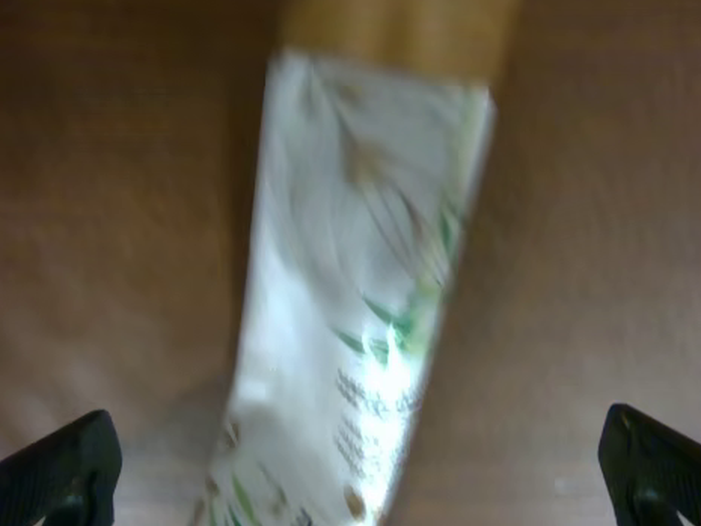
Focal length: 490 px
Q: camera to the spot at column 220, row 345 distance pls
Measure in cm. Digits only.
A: 16.0
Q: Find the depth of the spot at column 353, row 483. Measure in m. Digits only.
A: 0.122
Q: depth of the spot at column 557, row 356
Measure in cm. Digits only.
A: 14.9
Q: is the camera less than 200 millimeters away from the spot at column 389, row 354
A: yep
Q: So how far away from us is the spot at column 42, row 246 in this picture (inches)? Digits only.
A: 6.2
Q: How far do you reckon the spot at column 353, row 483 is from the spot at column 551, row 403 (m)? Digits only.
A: 0.072
